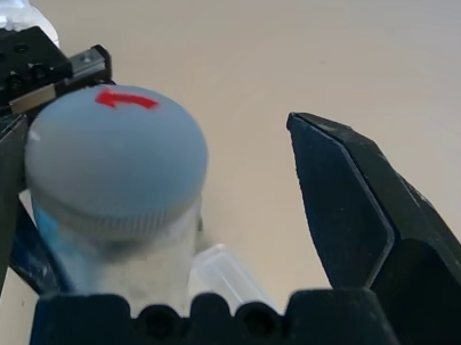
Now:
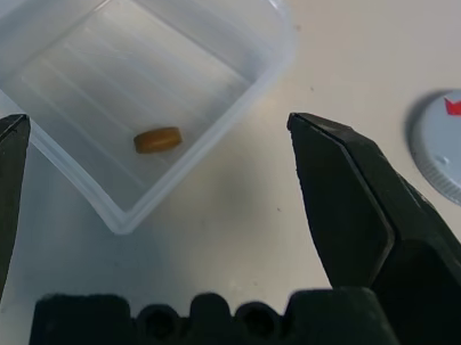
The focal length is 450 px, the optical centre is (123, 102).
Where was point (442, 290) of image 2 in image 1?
on the gripper
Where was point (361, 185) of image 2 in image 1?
on the gripper
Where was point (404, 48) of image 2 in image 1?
out of view
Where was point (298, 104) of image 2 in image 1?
out of view
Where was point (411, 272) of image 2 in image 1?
on the gripper
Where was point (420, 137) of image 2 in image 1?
out of view
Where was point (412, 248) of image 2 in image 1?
on the gripper
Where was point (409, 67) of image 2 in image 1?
out of view
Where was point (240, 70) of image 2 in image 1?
out of view
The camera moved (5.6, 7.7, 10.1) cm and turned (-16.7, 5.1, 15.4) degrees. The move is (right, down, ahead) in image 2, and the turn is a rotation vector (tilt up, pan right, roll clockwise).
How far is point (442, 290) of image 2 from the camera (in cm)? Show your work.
In image 1: it moves with the camera, so can't triangulate
Depth ≈ 7.1 cm
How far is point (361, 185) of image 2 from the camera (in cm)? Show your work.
In image 1: it moves with the camera, so can't triangulate
Depth ≈ 8.9 cm
